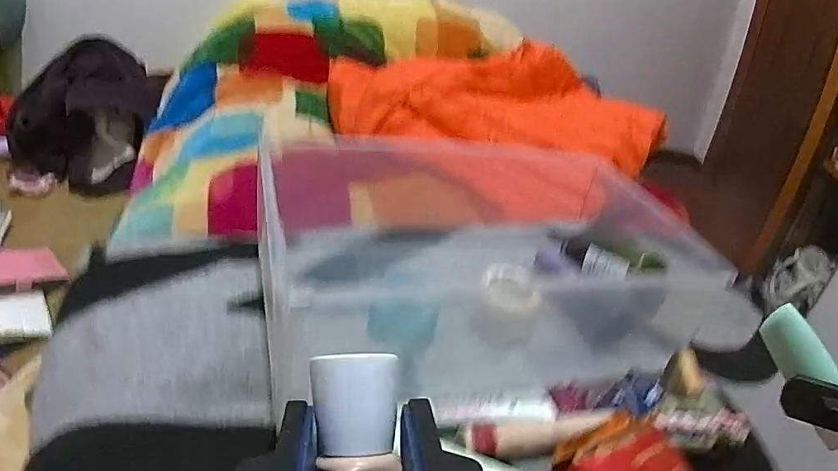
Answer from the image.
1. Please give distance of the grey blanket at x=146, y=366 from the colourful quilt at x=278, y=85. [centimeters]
64.9 centimetres
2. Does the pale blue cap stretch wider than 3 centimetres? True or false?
False
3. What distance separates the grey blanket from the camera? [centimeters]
23.9 centimetres
